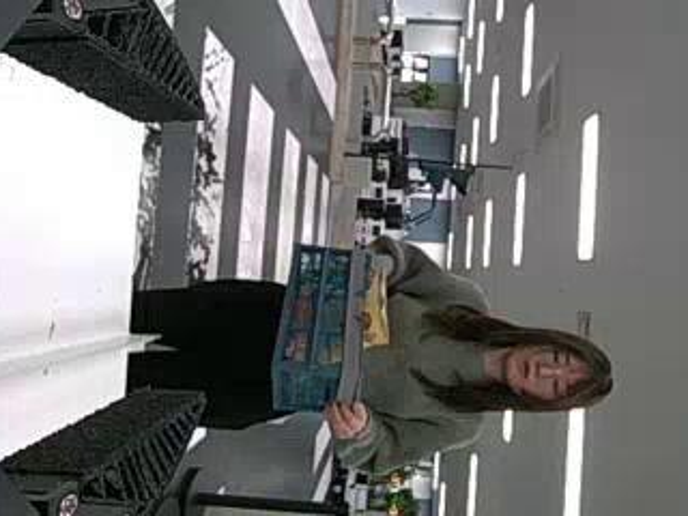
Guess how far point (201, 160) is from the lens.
2.53 m
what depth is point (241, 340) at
1.10 m
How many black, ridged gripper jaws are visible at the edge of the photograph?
Two black, ridged gripper jaws are visible.
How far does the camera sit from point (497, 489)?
6.43 m
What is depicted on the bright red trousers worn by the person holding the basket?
The trousers are black rather than bright red, and no design is discernible on them.
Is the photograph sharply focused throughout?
No, the image is somewhat soft and blurry, with little fine detail visible.
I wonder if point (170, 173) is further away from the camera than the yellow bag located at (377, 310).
Yes
